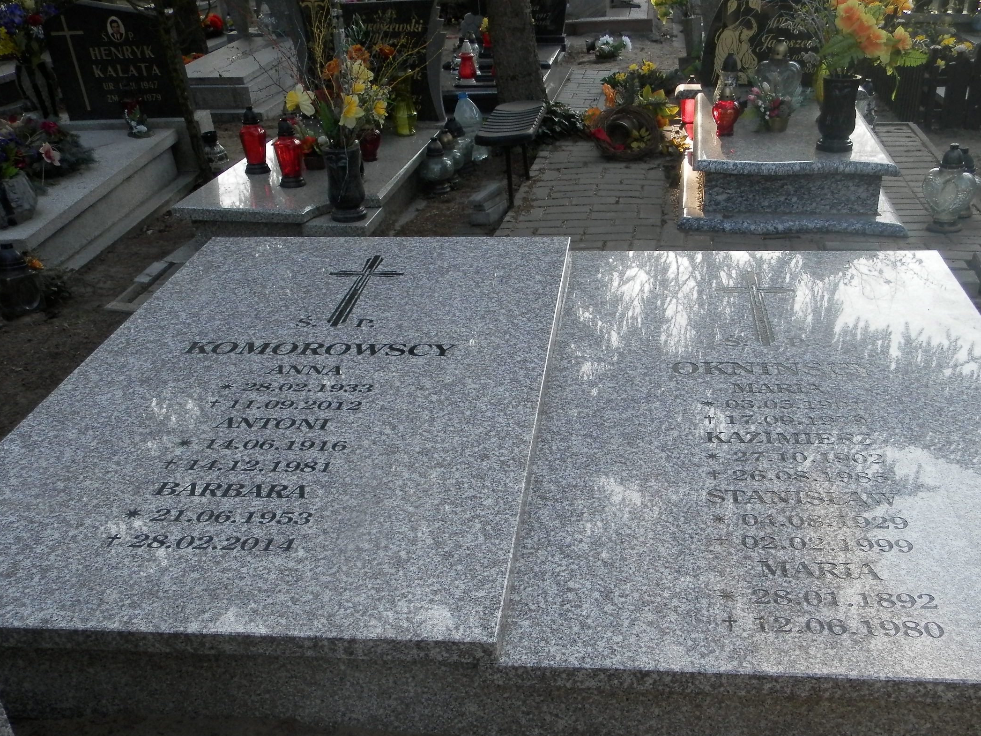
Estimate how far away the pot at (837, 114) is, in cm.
388.5
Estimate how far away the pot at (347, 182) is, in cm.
371.3
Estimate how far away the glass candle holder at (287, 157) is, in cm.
395.2
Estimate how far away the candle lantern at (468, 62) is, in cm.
568.9
